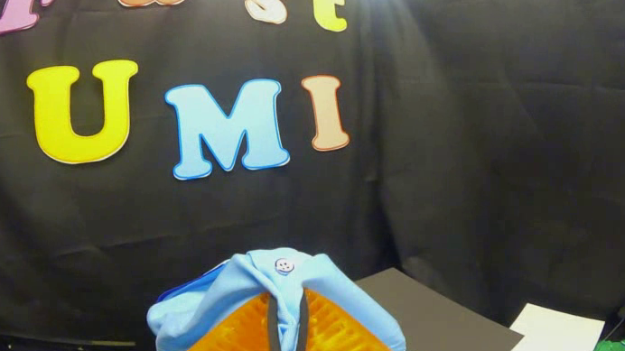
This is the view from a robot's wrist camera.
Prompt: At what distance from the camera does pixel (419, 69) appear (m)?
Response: 1.015m

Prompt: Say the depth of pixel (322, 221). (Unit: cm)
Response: 106.0cm

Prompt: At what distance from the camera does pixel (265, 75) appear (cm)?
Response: 89.7cm

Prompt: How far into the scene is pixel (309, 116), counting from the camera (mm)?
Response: 993mm

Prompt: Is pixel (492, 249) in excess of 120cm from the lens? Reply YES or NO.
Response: NO

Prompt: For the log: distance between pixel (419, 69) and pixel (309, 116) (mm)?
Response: 485mm

